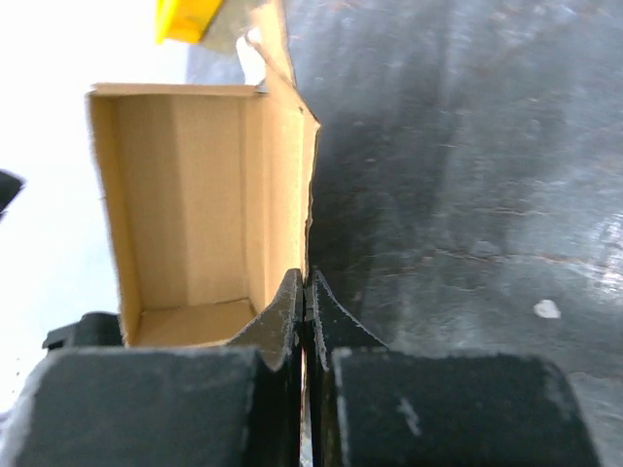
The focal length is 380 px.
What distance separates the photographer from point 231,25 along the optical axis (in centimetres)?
43.1

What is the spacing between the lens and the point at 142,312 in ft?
0.842

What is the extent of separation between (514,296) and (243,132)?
167mm

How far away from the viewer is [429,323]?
16.3cm

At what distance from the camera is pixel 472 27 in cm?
15.3

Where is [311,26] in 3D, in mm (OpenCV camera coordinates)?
(1, -147, 269)

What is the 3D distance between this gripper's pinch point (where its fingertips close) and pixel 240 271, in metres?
0.123

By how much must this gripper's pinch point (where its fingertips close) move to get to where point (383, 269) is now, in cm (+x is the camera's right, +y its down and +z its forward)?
(3.9, -0.1, 4.1)

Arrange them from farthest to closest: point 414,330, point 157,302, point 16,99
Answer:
point 16,99 > point 157,302 > point 414,330

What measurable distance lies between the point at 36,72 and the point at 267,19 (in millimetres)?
619

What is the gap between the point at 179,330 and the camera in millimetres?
244

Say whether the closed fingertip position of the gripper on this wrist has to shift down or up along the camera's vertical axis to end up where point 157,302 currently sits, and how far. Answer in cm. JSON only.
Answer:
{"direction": "down", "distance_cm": 2.8}

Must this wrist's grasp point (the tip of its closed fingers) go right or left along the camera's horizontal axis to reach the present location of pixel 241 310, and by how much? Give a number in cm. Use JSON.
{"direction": "left", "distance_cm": 4.4}

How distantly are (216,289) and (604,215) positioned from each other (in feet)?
0.720

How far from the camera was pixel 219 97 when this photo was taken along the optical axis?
0.220 meters

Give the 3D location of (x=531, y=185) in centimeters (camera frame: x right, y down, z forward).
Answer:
(7.5, -1.7, 12.8)

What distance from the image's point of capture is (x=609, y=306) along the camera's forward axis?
10.8cm

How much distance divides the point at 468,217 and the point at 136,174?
0.612 ft

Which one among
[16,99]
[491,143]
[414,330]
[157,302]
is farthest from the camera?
[16,99]

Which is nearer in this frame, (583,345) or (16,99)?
(583,345)

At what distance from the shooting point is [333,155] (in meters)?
0.235

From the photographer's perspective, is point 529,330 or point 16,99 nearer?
point 529,330

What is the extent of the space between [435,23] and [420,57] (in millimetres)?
15

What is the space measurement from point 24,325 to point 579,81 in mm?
796

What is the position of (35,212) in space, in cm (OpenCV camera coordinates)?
(-45.0, -3.5, 61.7)

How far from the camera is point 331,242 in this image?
230mm

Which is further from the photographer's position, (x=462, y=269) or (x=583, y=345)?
(x=462, y=269)
